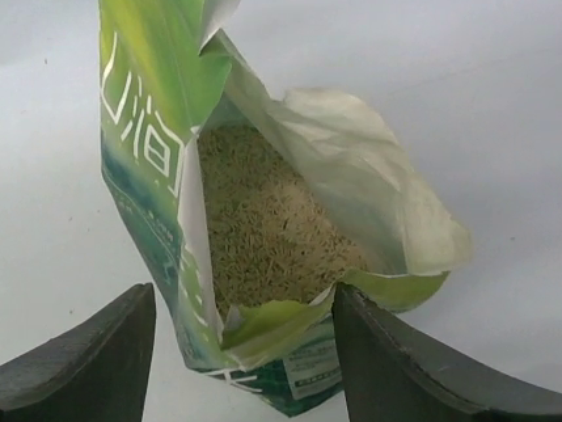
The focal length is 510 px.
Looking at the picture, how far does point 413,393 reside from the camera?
0.080 metres

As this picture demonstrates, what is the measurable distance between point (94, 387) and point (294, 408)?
26.3cm

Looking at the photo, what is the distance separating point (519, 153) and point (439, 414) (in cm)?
41.3

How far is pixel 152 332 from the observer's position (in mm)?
142

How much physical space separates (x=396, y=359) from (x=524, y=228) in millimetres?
358

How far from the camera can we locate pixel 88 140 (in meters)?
0.448

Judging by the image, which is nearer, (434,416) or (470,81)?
(434,416)

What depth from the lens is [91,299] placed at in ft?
1.266

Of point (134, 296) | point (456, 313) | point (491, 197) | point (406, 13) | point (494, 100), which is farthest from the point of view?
point (406, 13)

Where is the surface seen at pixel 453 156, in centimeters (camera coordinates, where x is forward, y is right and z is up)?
(43.5, 14.2, 4.4)

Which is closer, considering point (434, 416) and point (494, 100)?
point (434, 416)

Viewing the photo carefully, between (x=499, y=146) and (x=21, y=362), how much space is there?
0.427 metres

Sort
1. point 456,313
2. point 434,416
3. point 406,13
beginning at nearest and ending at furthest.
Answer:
point 434,416
point 456,313
point 406,13

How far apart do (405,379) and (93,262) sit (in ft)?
1.176

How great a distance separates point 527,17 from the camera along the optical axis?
0.497 m

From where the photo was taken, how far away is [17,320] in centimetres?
37.9

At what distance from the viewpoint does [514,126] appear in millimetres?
447

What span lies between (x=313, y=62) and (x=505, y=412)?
1.482 ft

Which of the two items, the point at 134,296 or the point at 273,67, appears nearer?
the point at 134,296

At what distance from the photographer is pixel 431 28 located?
49.4cm

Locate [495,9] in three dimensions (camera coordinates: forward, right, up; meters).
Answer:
(0.502, 0.201, 0.188)

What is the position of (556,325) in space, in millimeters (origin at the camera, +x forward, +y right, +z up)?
(374, 197, -82)

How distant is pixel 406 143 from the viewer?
1.448ft
